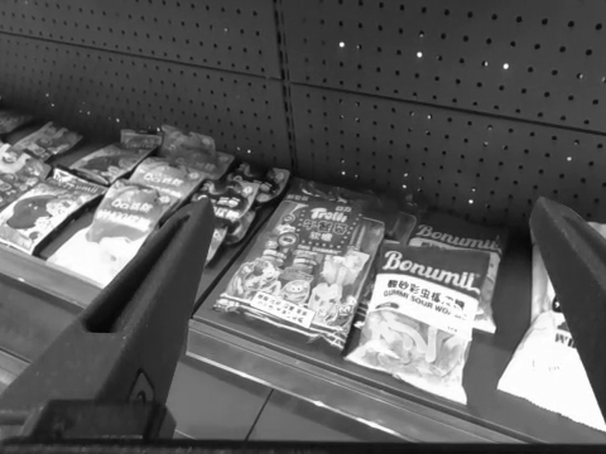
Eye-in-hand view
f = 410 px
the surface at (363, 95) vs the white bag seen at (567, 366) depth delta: 6.7 inches
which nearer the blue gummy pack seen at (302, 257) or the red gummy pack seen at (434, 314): The red gummy pack
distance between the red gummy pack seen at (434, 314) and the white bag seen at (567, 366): 5.3 inches
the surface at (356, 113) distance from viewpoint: 22.7 inches
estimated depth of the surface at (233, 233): 23.3 inches
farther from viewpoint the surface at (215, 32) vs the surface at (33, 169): The surface at (33, 169)
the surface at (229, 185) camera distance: 26.1 inches
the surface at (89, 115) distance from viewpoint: 33.1 inches
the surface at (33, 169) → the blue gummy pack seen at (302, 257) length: 21.2 inches
